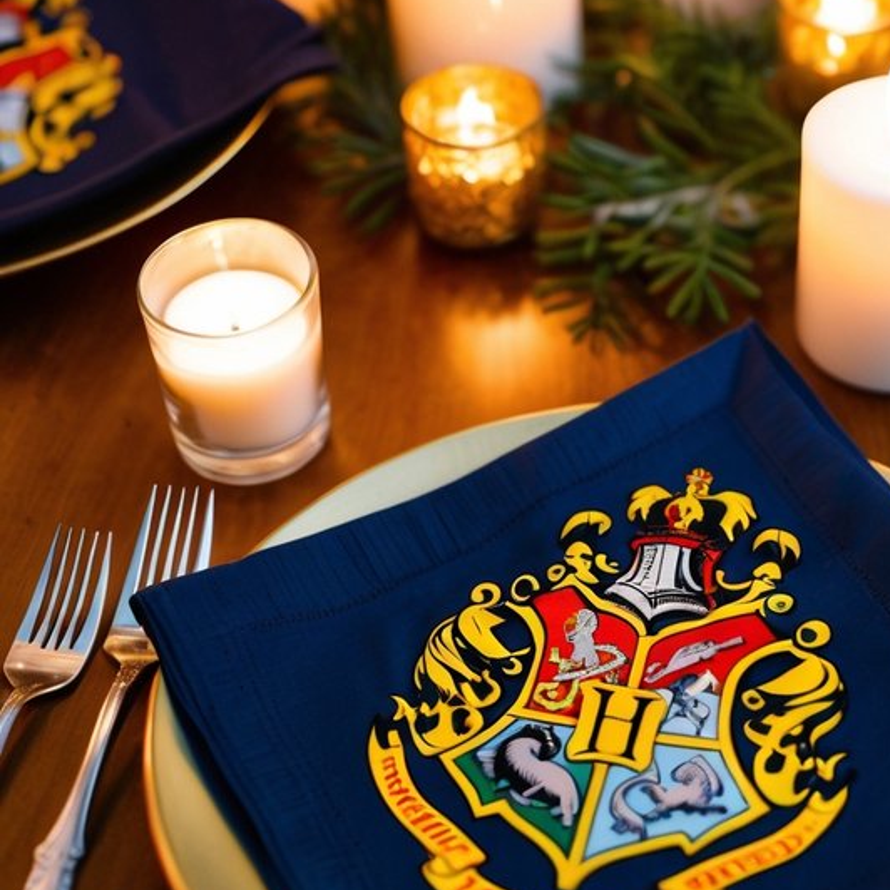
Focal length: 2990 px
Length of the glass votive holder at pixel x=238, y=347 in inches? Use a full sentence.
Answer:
Based on the photo, the length of the glass votive holder at pixel x=238, y=347 is estimated at 3.1 in.
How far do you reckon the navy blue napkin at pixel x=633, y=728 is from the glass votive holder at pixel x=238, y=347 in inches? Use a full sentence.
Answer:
The segment joining the navy blue napkin at pixel x=633, y=728 and the glass votive holder at pixel x=238, y=347 has a length of 6.6 in.
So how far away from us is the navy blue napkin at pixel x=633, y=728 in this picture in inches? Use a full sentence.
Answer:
Relative to the camera, the navy blue napkin at pixel x=633, y=728 sits at a depth of 31.7 in.
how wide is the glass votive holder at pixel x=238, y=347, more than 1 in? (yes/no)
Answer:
Yes.
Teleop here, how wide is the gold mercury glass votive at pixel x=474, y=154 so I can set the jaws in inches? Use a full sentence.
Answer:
Width-wise, the gold mercury glass votive at pixel x=474, y=154 comes in at 1.8 in.
